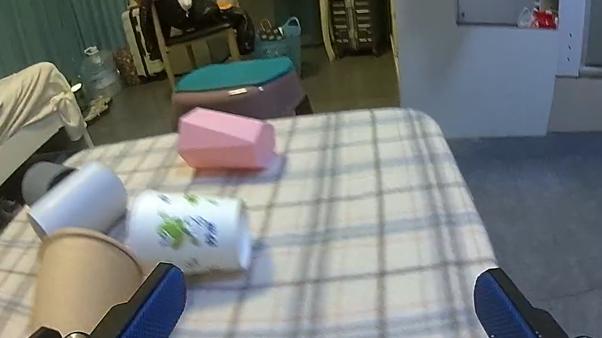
Pick the farther one: the pink block near (214, 139) or the brown cup near (86, 272).
It would be the pink block.
Is the pink block near (214, 139) small enough across to fit a 0.084 m opening?
yep
